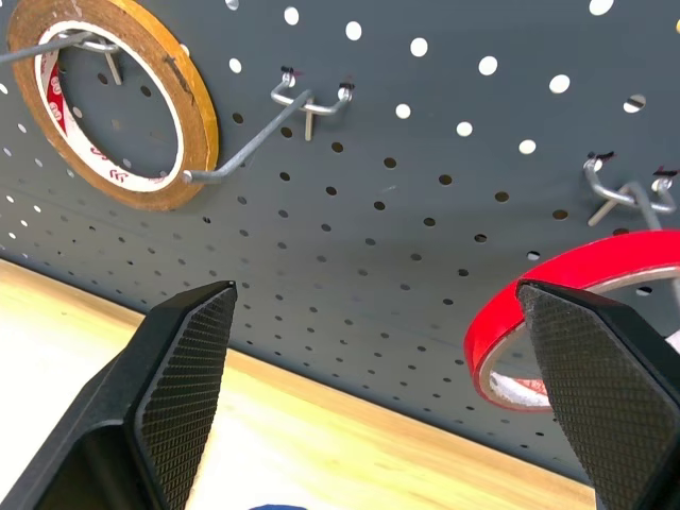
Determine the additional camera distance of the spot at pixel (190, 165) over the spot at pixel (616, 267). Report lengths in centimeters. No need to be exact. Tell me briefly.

9 cm farther.

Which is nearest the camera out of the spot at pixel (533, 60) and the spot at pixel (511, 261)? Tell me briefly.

the spot at pixel (533, 60)

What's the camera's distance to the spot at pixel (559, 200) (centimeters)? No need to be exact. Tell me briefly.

About 17 cm.

